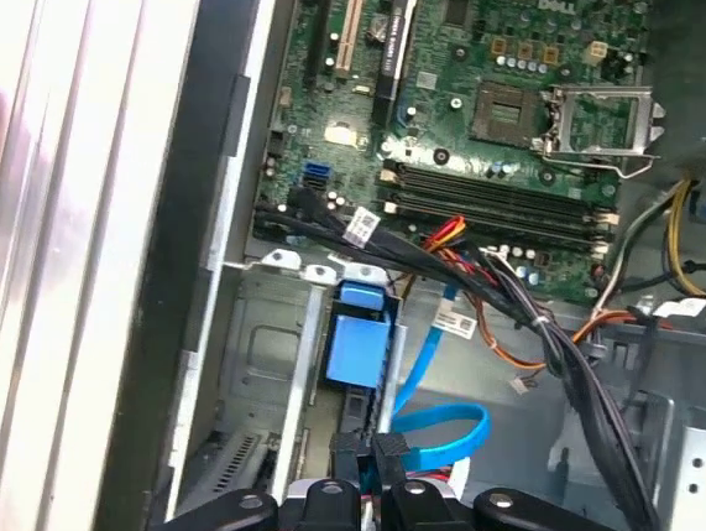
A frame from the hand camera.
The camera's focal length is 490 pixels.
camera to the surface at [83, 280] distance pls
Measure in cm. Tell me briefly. Roughly 35.5 centimeters.
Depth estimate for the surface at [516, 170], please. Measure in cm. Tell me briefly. Looks like 34.8 centimeters.
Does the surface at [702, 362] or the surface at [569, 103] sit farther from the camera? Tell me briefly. Probably the surface at [569, 103].
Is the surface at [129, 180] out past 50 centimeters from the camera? No
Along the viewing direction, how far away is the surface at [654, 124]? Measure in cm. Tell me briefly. 32.5 centimeters.
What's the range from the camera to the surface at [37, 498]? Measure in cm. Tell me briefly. Estimated at 34.8 centimeters.
